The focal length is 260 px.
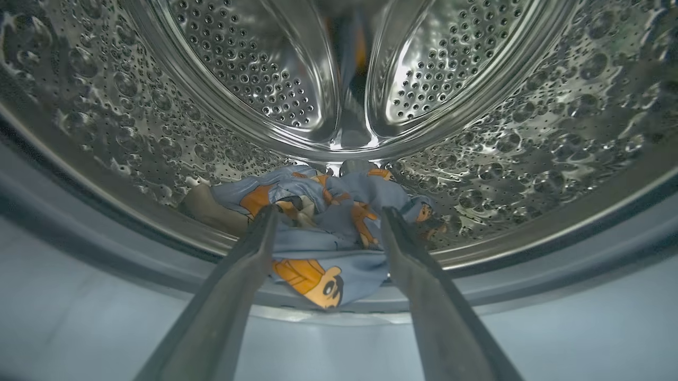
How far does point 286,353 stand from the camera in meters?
0.154

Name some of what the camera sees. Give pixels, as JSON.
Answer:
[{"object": "clothes", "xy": [323, 248]}]

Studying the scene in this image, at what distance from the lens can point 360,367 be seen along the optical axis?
0.501 feet

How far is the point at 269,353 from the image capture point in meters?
0.152
